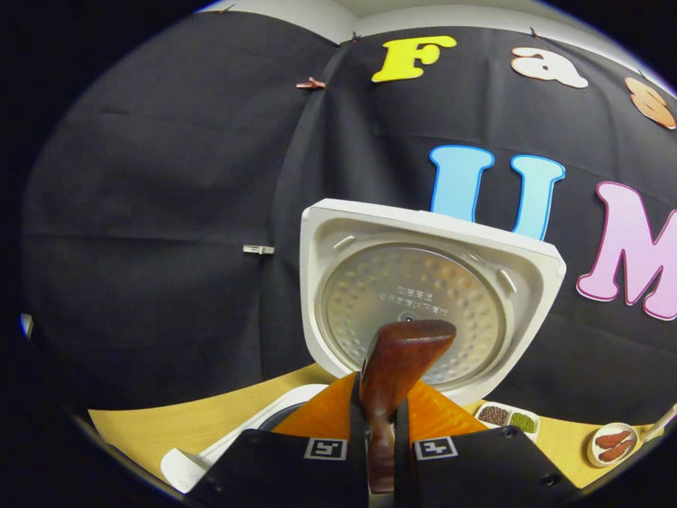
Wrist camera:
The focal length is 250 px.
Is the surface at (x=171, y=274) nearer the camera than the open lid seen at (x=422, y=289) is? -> No
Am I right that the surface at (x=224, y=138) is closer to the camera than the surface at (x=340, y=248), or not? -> No
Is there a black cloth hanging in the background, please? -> Yes, there is.
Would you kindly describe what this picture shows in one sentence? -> A gripper holds a dark brown wooden object in front of an open white lid with a round metal inner plate, with small dishes of food on a wooden table and colourful letters on a black cloth behind.
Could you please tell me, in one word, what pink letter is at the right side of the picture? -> M
